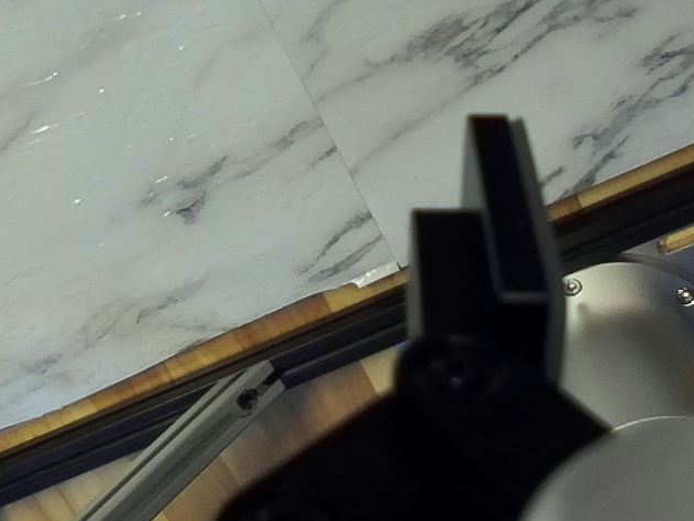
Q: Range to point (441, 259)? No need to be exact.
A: 13 centimeters.
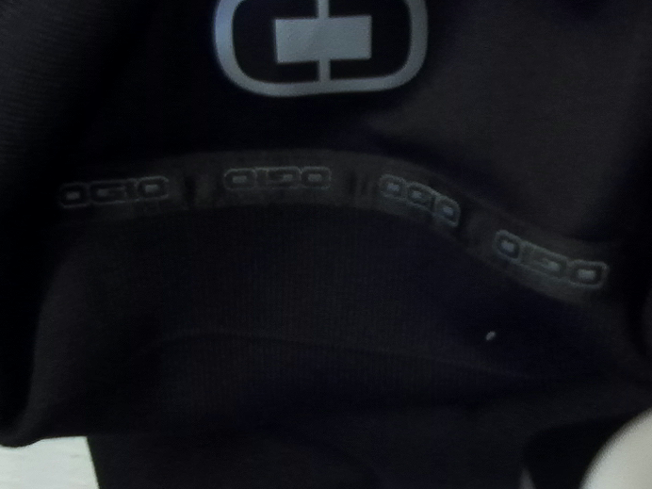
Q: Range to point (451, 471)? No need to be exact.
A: 25 centimeters.
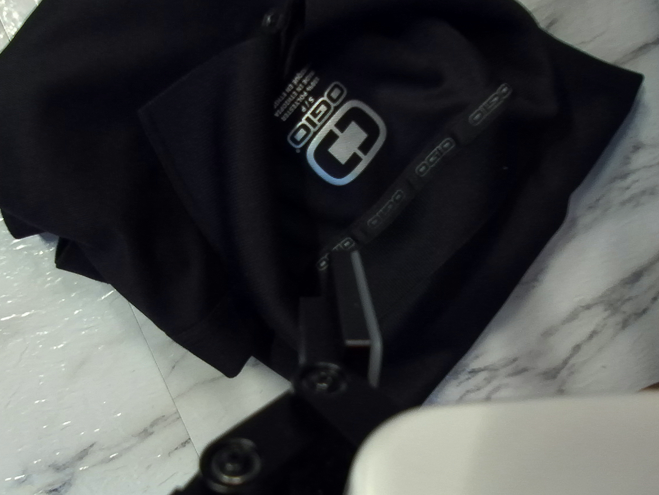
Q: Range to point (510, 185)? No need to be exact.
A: 28 centimeters.
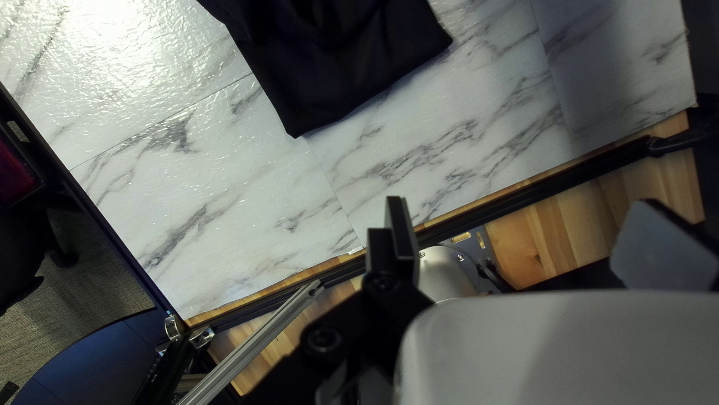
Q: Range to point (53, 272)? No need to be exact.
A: 162 centimeters.
